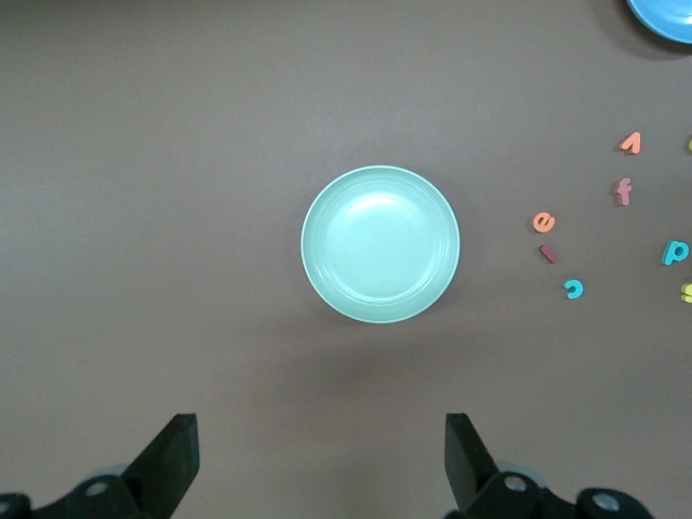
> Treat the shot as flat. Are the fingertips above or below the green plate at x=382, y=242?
below
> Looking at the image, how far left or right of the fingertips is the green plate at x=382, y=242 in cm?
right by 5.2 centimeters
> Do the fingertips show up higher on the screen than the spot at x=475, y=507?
yes
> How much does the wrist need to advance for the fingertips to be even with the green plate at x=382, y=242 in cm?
approx. 38.1 centimeters
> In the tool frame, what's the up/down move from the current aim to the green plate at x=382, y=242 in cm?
up by 5.7 centimeters
